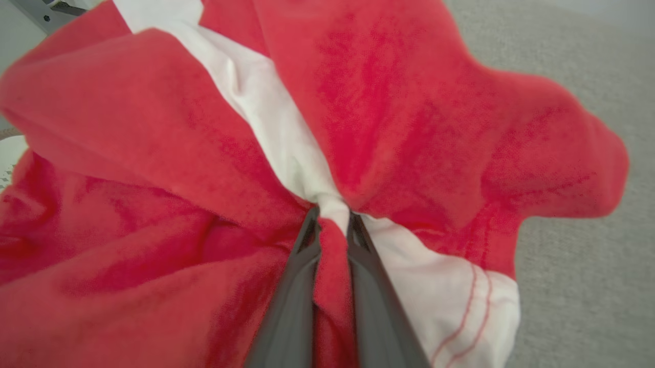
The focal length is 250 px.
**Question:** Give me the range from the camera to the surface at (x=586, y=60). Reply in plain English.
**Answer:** In this image, the depth of the surface at (x=586, y=60) is roughly 4.2 inches.

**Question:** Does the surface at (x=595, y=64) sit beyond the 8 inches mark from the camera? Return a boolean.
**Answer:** False

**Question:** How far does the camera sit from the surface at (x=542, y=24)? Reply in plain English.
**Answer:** Measured from the camera, the surface at (x=542, y=24) is 4.6 inches away.

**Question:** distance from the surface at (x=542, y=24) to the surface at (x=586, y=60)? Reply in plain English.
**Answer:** The distance of the surface at (x=542, y=24) from the surface at (x=586, y=60) is about 1.1 inches.

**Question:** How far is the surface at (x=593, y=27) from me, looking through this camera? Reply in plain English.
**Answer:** The surface at (x=593, y=27) has a depth from the camera of 4.6 inches.

